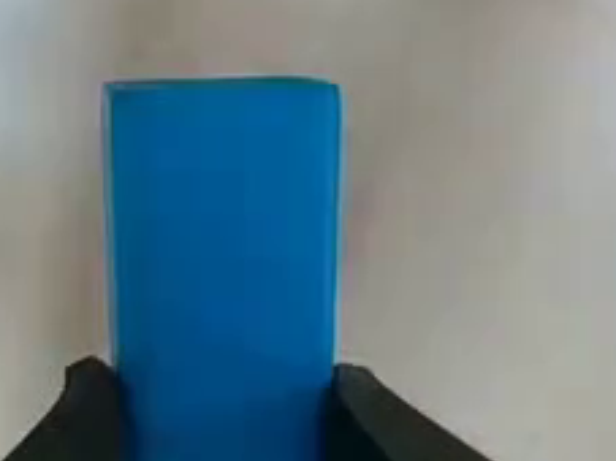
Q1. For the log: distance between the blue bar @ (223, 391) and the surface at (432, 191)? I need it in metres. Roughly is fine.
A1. 0.08 m

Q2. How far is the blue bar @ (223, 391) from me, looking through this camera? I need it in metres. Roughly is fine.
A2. 0.10 m

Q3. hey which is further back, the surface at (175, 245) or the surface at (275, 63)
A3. The surface at (275, 63)

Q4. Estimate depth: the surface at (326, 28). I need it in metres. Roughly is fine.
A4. 0.15 m

